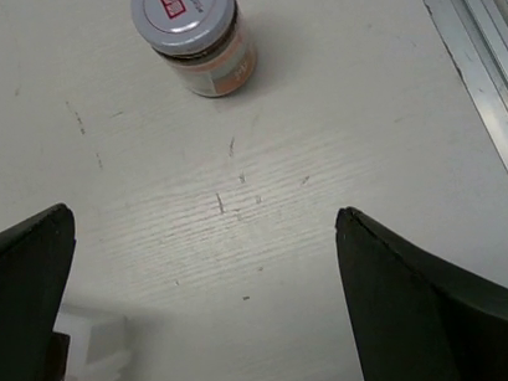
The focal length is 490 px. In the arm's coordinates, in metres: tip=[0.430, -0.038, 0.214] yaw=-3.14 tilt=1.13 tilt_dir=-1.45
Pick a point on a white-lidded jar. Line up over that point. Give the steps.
White-lidded jar: pixel (184, 8)
Spot straight below the gripper: (286, 250)
Offset right in the image: about -0.045 m
Offset up in the image: about 0.135 m
Image right, in the arm's axes = (cos(yaw), sin(yaw)) = (cos(-3.14), sin(-3.14)) = (-1.000, -0.002)
Image up, in the arm's axes = (-sin(yaw), cos(yaw)) = (0.002, -1.000)
Move = offset right * image right + offset up * image up = -0.045 * (-1.000, -0.002) + 0.135 * (0.002, -1.000) = (0.045, -0.135) m
New position = tip + move = (0.430, -0.038) + (0.045, -0.135) = (0.475, -0.173) m
Length of the move = sqrt(0.045^2 + (-0.135)^2) = 0.142 m
Lined up before the move (within 0.02 m)? 0.142 >= 0.02, so no
